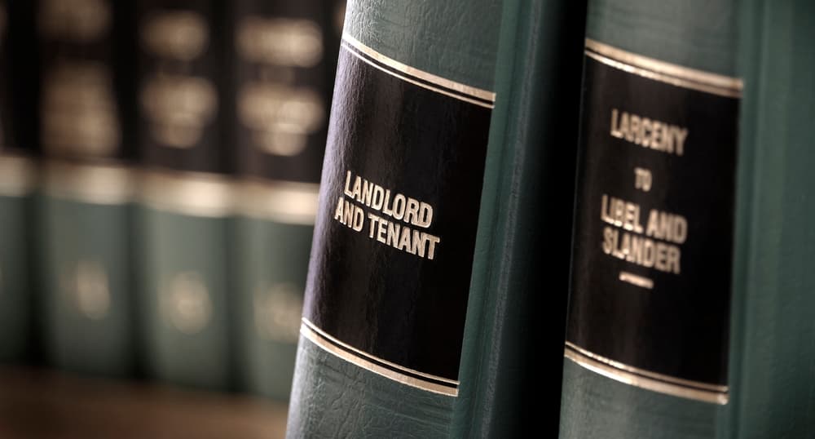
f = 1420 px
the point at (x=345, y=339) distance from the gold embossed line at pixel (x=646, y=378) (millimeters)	96
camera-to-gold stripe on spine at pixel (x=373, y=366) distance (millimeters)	445
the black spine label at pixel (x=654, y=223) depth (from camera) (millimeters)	409
